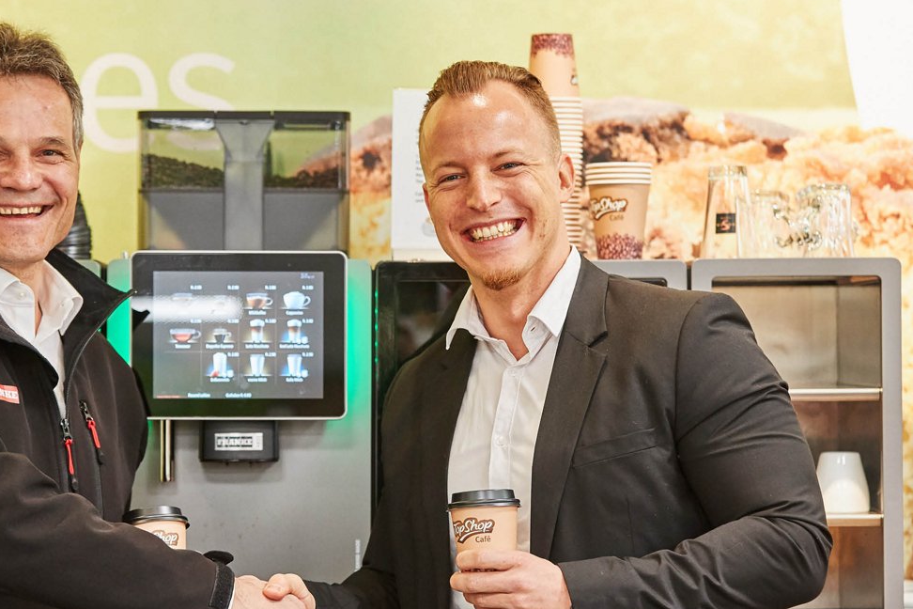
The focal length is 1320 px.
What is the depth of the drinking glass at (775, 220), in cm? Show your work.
Edges: (775, 191), (775, 257)
True size: about 15.3 cm
Apparent size = 257 - 191 = 66 px
Depth = focal length * true size / apparent size = 1320 * 15.3 / 66 = 306.0 cm
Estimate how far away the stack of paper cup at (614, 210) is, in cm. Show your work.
Edges: (618, 161), (618, 260)
True size: about 22.4 cm
Apparent size = 260 - 161 = 99 px
Depth = focal length * true size / apparent size = 1320 * 22.4 / 99 = 298.7 cm
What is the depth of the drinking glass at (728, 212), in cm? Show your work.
Edges: (728, 165), (724, 258)
True size: about 21.8 cm
Apparent size = sqrt((728 - 724)^2 + (258 - 165)^2) = 93 px
Depth = focal length * true size / apparent size = 1320 * 21.8 / 93 = 309.4 cm
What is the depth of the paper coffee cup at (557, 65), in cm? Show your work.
Edges: (554, 32), (554, 97)
True size: about 14.8 cm
Apparent size = 97 - 32 = 65 px
Depth = focal length * true size / apparent size = 1320 * 14.8 / 65 = 300.6 cm
